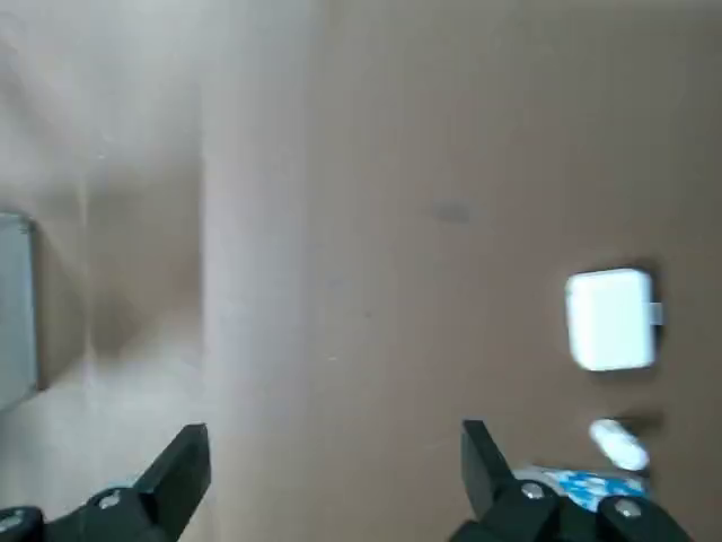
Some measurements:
hand lateral shift for the white box at pixel (610, 318): right 27.5 cm
forward gap from the jaw tips along the approach axis to the white box at pixel (610, 318): 31.1 cm
